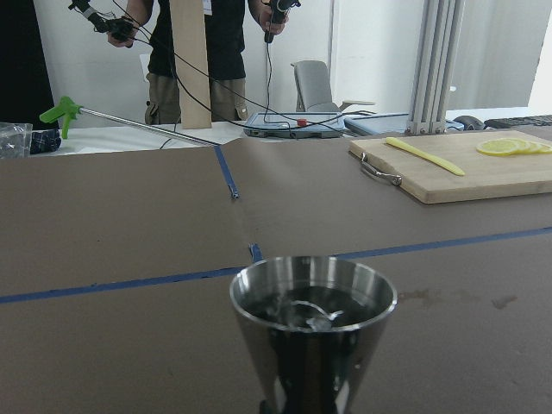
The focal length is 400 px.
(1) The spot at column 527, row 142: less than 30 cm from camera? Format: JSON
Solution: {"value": false}
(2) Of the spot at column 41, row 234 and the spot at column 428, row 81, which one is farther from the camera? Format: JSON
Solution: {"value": "spot at column 428, row 81"}
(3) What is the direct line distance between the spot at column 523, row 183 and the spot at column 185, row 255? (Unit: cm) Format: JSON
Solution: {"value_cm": 40.9}
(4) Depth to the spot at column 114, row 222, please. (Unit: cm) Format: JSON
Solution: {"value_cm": 42.9}
